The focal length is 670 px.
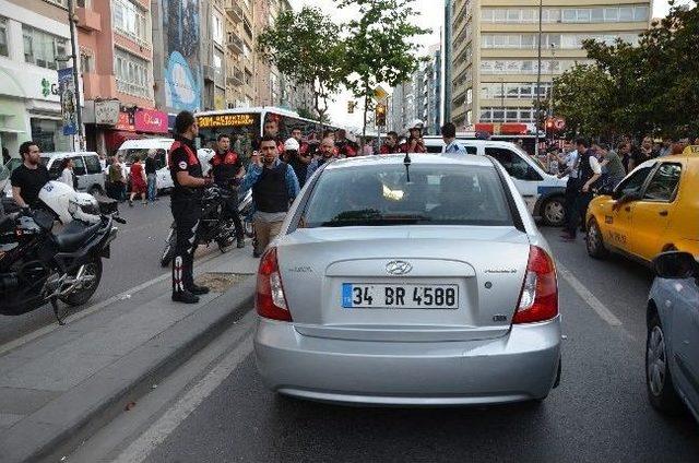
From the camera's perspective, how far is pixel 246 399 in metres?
4.36

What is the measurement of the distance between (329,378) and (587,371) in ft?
7.66

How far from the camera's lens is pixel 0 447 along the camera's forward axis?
3.38 meters

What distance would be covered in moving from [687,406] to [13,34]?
29737 mm

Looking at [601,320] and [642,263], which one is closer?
[601,320]

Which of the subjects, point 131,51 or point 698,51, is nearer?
point 698,51

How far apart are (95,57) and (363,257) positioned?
35.7 m

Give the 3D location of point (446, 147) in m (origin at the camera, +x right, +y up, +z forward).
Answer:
(1.59, 1.38, 11.02)

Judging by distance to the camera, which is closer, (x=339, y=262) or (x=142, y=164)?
(x=339, y=262)

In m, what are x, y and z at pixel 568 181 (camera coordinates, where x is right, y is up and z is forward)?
(4.13, 0.94, 12.59)

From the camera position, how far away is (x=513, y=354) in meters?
3.28

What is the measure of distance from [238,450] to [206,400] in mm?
841

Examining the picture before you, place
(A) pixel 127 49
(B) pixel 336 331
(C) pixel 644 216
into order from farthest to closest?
(A) pixel 127 49 → (C) pixel 644 216 → (B) pixel 336 331

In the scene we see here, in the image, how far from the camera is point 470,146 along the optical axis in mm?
14375

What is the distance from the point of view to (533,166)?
1414 cm

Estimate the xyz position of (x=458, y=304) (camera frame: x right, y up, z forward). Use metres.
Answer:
(0.54, -0.36, 3.34)

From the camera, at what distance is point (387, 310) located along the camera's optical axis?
11.1ft

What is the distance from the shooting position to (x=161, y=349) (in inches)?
199

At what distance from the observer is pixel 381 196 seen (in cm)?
410

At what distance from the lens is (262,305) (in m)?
3.65

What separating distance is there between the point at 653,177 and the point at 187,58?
4500cm

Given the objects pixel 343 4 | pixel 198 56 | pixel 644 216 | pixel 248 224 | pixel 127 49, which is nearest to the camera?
pixel 644 216

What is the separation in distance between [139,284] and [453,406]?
5.77m
